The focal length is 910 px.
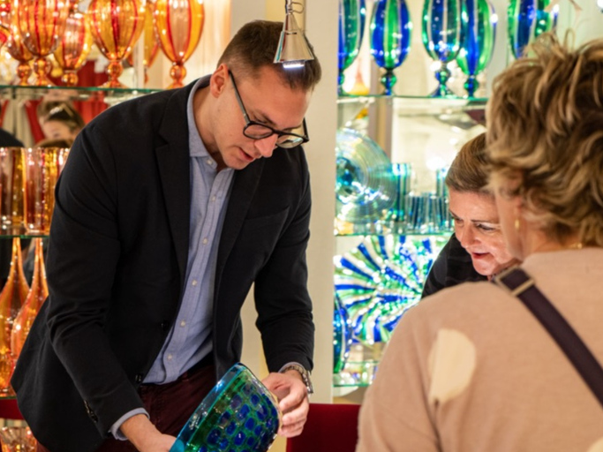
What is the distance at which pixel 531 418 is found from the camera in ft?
2.98

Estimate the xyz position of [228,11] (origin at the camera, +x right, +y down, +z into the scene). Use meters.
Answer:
(-0.21, -0.62, 2.62)

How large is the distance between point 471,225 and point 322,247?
2.48 ft

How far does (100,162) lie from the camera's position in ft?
5.94

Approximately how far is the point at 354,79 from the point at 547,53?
7.15ft

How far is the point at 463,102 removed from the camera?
9.90ft

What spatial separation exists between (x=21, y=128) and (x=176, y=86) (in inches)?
28.4

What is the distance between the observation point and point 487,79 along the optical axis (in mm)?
3342

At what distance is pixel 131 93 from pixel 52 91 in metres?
0.23

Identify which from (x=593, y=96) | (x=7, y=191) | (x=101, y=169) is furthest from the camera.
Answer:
(x=7, y=191)

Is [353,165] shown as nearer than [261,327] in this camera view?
No

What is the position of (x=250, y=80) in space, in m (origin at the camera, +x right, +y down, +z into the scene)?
(-0.10, -0.29, 1.79)

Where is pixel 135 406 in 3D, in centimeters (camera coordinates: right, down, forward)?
(-32, 35, 174)

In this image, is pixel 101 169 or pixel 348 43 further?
pixel 348 43

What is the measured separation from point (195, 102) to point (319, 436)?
81 centimetres

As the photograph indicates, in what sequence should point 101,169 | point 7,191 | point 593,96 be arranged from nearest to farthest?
point 593,96, point 101,169, point 7,191

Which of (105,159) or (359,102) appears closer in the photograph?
(105,159)

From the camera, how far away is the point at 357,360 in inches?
116

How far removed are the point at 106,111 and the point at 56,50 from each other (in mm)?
853

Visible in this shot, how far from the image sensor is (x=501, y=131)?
3.31 feet

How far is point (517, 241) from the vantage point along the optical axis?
1040 mm

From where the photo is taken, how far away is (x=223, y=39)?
2673 millimetres

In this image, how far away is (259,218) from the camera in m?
1.97
